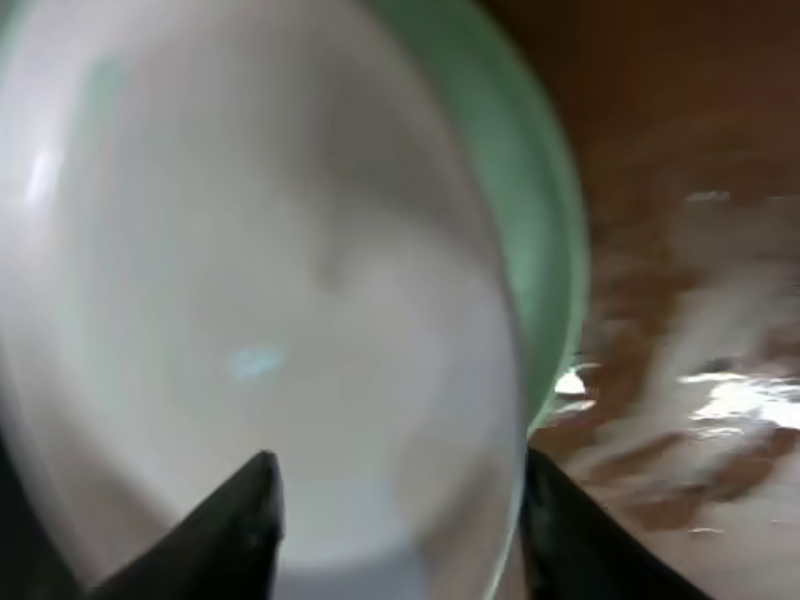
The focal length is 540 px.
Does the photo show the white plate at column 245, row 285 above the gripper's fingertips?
Yes.
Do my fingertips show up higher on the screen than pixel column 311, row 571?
Yes.
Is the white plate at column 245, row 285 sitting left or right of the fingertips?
Left.
